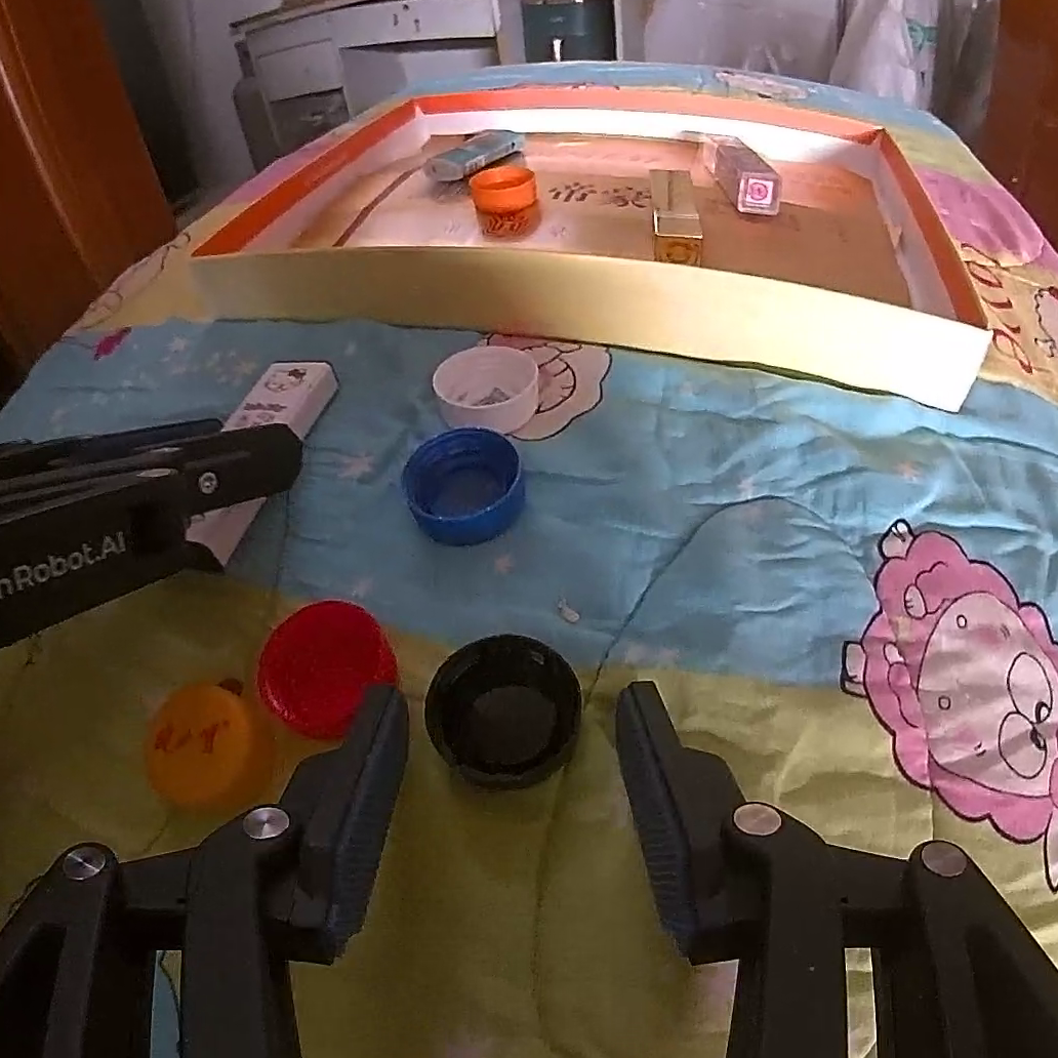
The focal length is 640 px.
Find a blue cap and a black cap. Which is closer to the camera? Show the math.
Blue cap: pixel (463, 487), depth ≈ 16.5 cm
Black cap: pixel (504, 723), depth ≈ 12.5 cm
Depths: 12.5 < 16.5
Closer: black cap
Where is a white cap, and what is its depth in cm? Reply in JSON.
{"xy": [486, 390], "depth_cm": 18.1}
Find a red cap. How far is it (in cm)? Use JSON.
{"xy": [325, 672], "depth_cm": 13.1}
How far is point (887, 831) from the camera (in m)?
0.102
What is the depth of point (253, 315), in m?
0.237
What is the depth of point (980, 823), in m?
0.098
